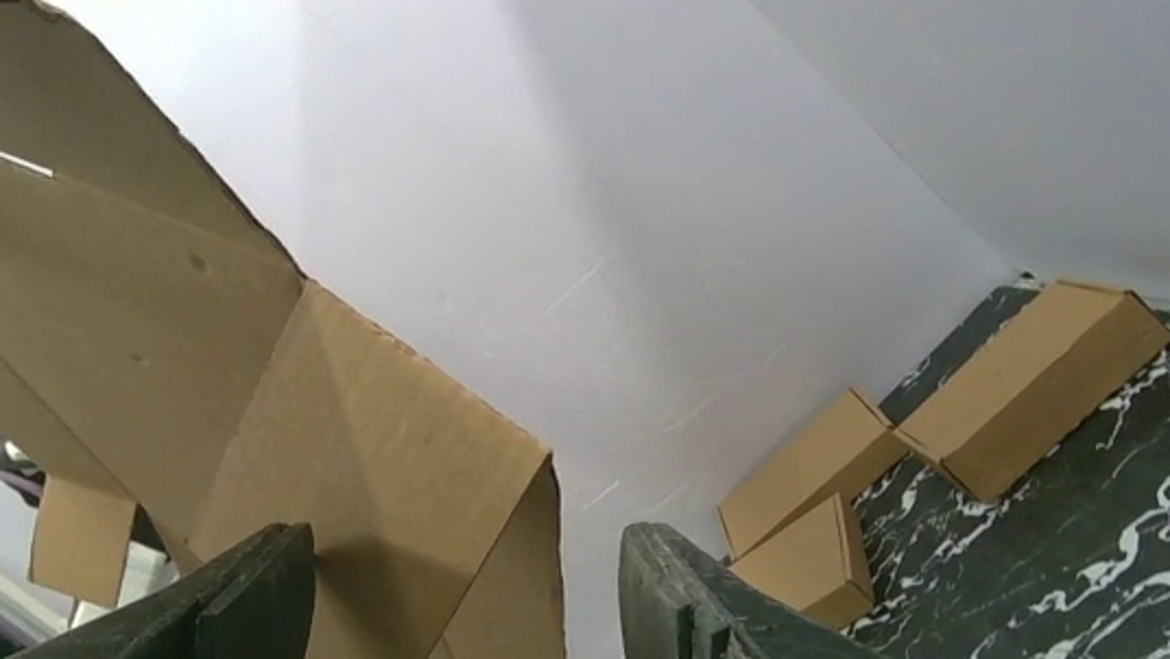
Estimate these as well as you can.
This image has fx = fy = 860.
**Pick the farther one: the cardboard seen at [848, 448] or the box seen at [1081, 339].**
The cardboard.

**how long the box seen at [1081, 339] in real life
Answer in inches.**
Around 7.3 in.

